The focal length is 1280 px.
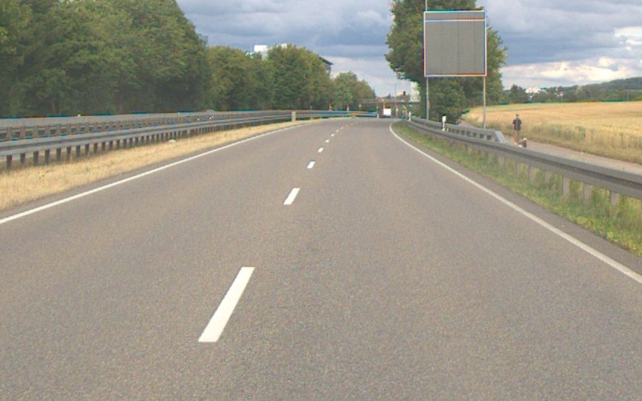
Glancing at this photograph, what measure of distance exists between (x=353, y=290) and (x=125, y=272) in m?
2.27

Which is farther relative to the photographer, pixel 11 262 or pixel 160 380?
pixel 11 262

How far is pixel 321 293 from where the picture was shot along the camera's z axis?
10394 mm

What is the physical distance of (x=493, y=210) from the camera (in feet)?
60.9

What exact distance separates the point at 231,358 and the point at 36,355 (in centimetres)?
116

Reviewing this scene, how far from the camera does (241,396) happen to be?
6.76 meters

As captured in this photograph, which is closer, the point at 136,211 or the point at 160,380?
the point at 160,380

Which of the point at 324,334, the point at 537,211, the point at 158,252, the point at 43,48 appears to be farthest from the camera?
the point at 43,48

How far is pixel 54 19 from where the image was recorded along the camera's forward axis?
7711cm

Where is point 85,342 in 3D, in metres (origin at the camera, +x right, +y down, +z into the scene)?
(-1.48, 0.85, 8.23)

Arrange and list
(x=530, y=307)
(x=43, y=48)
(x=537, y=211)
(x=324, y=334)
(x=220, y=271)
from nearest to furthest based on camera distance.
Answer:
(x=324, y=334) → (x=530, y=307) → (x=220, y=271) → (x=537, y=211) → (x=43, y=48)

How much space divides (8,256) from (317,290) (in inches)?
144

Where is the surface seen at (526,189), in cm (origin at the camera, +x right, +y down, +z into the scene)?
(370, -17, 2288)

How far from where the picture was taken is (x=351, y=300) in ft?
33.2

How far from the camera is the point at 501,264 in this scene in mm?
12348

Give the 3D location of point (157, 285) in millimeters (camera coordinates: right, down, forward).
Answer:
(-1367, 675, 10839)

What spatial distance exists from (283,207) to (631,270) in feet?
26.3

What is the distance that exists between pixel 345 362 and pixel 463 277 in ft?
12.8

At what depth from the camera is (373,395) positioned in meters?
6.90

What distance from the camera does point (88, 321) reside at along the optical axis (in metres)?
9.16

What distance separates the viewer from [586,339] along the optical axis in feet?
27.2

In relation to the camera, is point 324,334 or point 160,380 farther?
point 324,334

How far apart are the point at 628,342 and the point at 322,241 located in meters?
6.45
